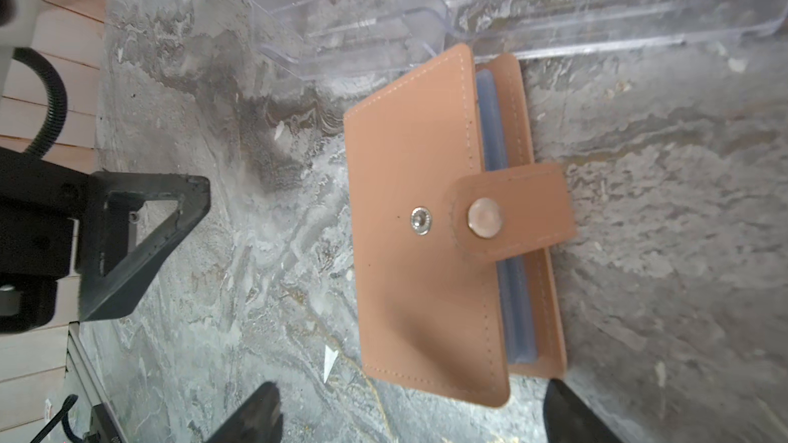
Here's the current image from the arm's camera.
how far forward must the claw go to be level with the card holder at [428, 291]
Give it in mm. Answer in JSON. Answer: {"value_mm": 28}
